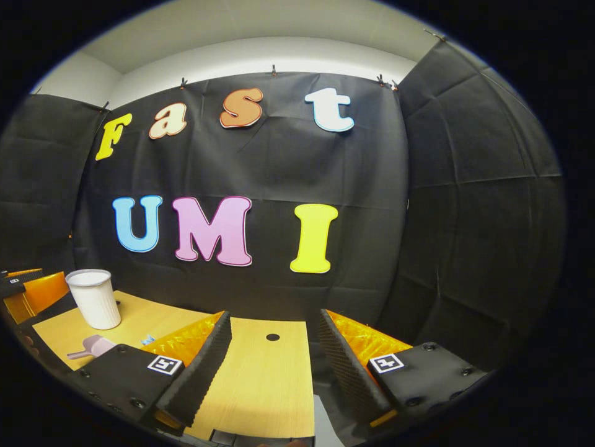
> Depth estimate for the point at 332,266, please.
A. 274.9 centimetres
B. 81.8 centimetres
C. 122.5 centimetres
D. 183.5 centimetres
B
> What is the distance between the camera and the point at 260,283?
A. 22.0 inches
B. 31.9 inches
B
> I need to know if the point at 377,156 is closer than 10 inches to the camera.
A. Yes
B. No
B
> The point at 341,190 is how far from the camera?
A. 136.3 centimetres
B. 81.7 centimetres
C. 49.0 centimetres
B
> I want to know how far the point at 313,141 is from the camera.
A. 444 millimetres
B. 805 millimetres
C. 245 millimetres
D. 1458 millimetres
B
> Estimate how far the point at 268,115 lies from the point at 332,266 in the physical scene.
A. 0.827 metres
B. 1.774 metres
A
